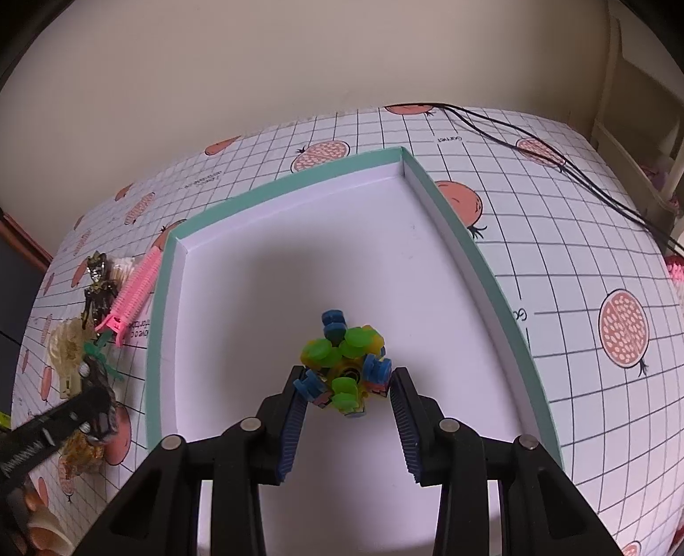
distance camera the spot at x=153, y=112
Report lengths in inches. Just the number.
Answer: 13.9
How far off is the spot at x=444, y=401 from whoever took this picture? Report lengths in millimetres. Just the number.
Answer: 130
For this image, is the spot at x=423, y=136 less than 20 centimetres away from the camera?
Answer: No.
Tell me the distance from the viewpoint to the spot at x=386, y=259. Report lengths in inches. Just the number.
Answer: 7.3
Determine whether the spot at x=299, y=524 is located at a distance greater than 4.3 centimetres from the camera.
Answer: Yes.
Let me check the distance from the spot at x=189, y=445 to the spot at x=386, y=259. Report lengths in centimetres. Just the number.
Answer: 15.9
